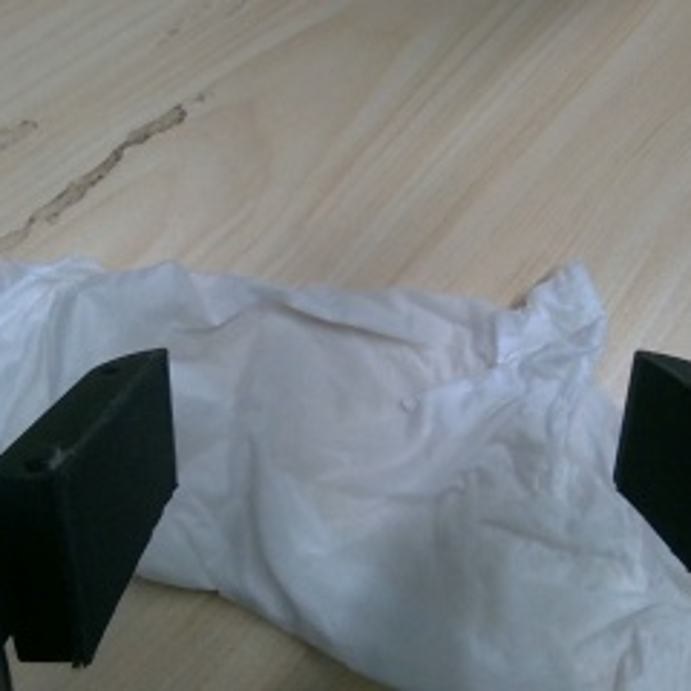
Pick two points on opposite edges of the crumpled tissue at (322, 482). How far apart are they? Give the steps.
Actual span ≈ 7.6 cm
Endpoints: (321, 648), (325, 288)
Apparent span = √((325 - 321)² + (648 - 288)²) = 360 px
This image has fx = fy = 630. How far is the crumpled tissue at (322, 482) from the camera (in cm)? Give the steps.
Depth = focal length · actual span / apparent span = 630 · 7.6 / 360 = 13.3 cm
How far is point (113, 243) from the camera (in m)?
0.15
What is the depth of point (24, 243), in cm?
14.5
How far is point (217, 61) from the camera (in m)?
0.17
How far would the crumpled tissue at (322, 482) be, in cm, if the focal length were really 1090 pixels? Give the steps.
Depth = focal length · actual span / apparent span = 1090 · 7.6 / 360 = 23.0 cm
